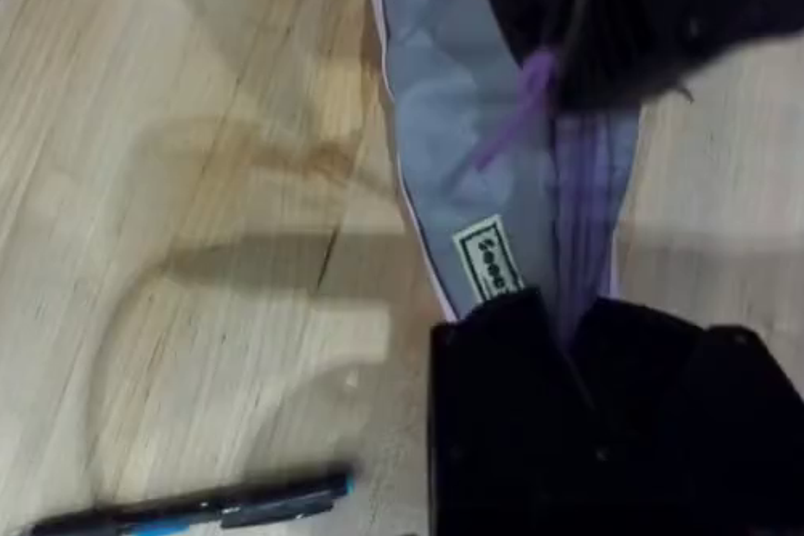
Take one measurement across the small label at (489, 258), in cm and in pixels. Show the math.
True span ~ 1.7 cm
Endpoints: (463, 268), (509, 252)
Apparent span = sqrt((509 - 463)**2 + (268 - 252)**2) = 49 px
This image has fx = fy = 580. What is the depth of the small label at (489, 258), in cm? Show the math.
Depth = focal length * true span / apparent span = 580 * 1.7 / 49 = 20.1 cm
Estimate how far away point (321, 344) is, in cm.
26.2
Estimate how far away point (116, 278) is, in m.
0.26
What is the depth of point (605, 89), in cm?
13.0
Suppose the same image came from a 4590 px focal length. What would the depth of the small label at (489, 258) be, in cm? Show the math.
Depth = focal length * true span / apparent span = 4590 * 1.7 / 49 = 159.2 cm
